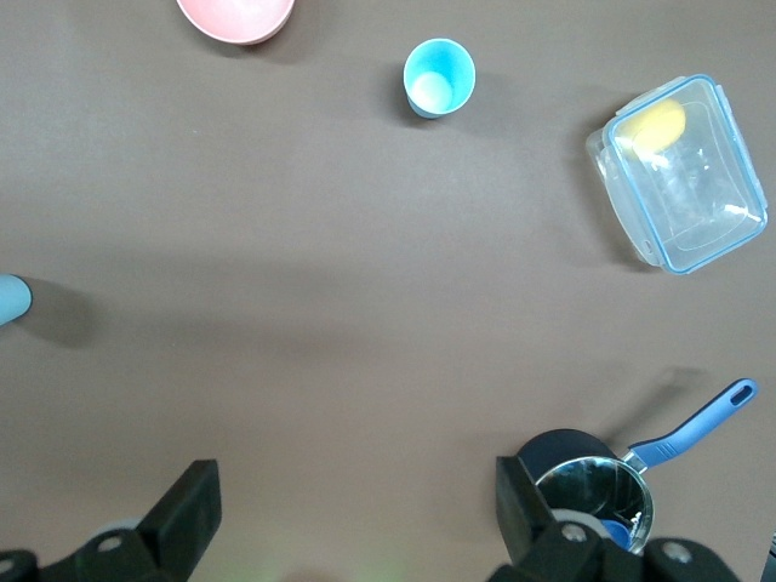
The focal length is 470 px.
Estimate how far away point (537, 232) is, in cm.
60.2
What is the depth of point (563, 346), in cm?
63.0
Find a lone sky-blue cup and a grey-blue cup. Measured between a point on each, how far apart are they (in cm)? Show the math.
Lone sky-blue cup: at (438, 76), depth ~ 55.1 cm
Grey-blue cup: at (12, 298), depth ~ 55.9 cm
Gap across the image ~ 57.5 cm
Depth gap = 55.9 - 55.1 = 0.8 cm
Total distance = sqrt(gap across the image**2 + depth gap**2) = sqrt(57.5**2 + 0.8**2) = 57.5 cm
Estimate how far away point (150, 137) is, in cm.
56.9
